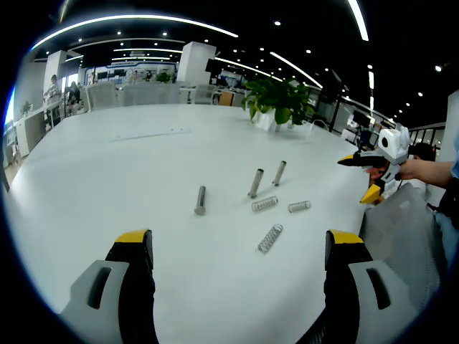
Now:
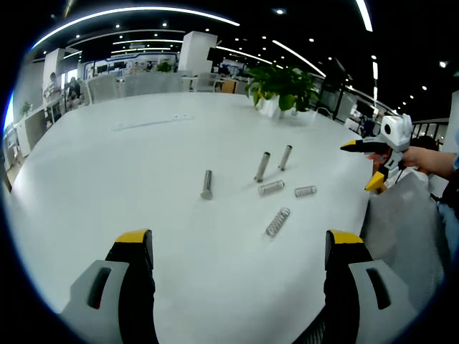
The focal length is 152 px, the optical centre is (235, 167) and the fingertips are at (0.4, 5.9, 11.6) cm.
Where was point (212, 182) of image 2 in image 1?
[206, 198]
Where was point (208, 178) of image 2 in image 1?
[202, 194]
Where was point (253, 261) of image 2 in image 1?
[245, 275]
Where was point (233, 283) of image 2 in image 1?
[226, 295]
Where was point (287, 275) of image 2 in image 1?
[280, 288]
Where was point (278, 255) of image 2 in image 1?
[271, 269]
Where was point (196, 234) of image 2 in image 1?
[190, 249]
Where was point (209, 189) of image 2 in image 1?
[203, 205]
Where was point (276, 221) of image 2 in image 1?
[268, 237]
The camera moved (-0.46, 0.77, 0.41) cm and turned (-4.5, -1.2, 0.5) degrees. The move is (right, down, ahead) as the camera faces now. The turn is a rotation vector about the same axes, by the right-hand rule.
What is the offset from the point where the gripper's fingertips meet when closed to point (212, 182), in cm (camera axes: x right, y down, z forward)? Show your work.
Same point in image 1: (206, 198)
Lens distortion: small
Corrected for the turn = (206, 198) rotated by (4.5, 1.2, -0.5) degrees = (210, 186)
Disparity in y = 186 - 182 = 4 px, too small to triangulate
Estimated depth ≈ 25.6 cm
Right of the camera = (x - centre x) * depth / focal length = (212 - 235) * 25.6 / 152 = -3.9 cm
Down from the camera = (y - centre y) * depth / focal length = (182 - 167) * 25.6 / 152 = 2.5 cm
Offset = (right, down, depth) - fingertips = (-3.9, 2.5, 25.6) - (0.4, 5.9, 11.6) = (-4.3, -3.4, 14.0) cm
Is that point where the fingertips would close? no
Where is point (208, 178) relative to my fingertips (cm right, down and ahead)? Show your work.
Same point in image 1: (202, 194)
Lens distortion: small
Corrected for the turn = (202, 194) rotated by (4.5, 1.2, -0.5) degrees = (206, 182)
Disparity in y = 182 - 178 = 4 px, too small to triangulate
Estimated depth ≈ 24.9 cm
Right of the camera ≈ -4.6 cm
Down from the camera ≈ 1.8 cm
Offset = (right, down, depth) - fingertips = (-4.6, 1.8, 24.9) - (0.4, 5.9, 11.6) = (-5.0, -4.1, 13.3) cm
Is that point where the fingertips would close? no
